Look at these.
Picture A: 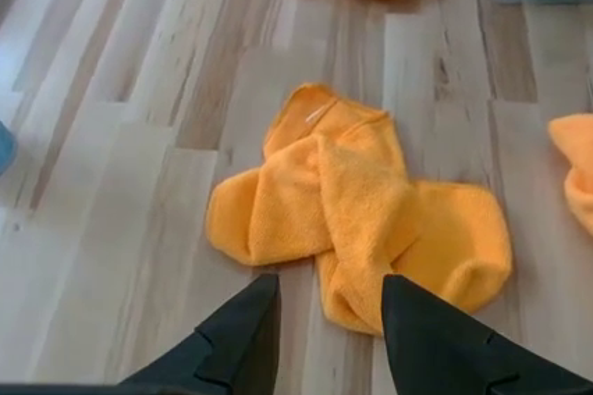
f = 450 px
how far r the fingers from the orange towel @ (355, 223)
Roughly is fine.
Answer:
18 centimetres
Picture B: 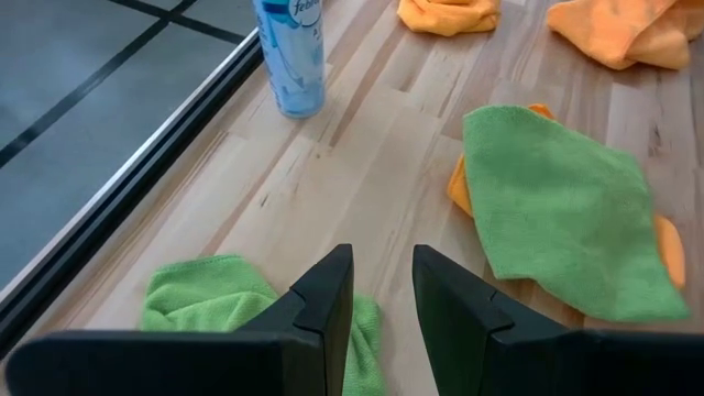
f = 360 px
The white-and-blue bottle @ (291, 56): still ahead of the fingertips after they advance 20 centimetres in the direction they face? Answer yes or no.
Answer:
Yes
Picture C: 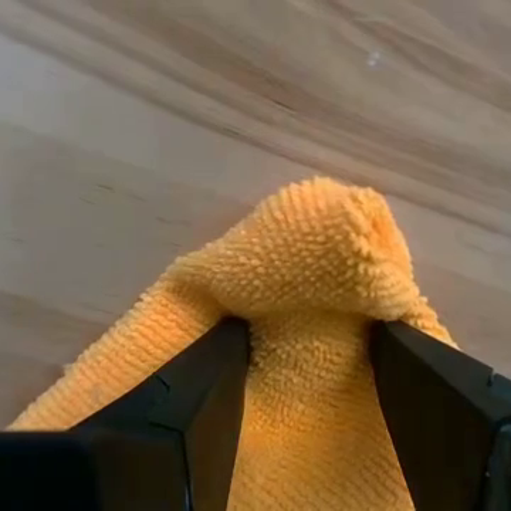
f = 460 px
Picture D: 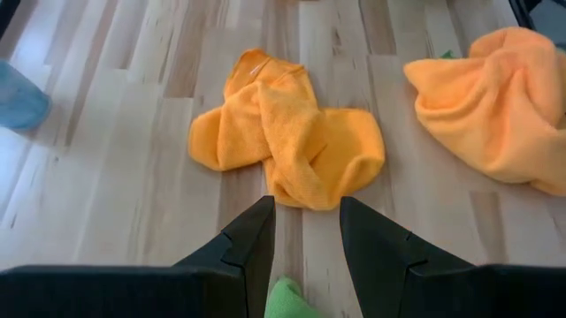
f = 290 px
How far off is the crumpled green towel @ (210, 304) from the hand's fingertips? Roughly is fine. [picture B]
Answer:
21 centimetres
